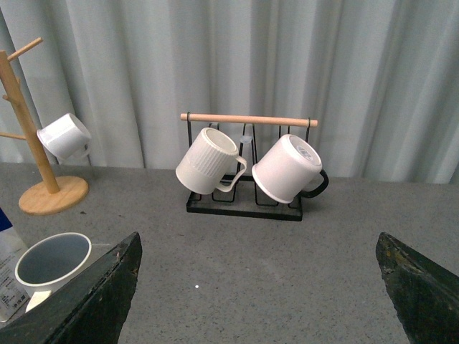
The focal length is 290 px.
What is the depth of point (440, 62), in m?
0.537
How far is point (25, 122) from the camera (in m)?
0.513
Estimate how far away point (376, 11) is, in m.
0.512
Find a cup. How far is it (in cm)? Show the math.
Position in the image: (201, 170)
Edge pixels: (195, 192), (230, 139)
Apparent size = √((230 − 195)² + (192 − 139)²) = 64 px
Real size ≈ 11.4 cm
Depth = focal length × real size ÷ apparent size = 290 × 11.4 ÷ 64 = 51.7 cm
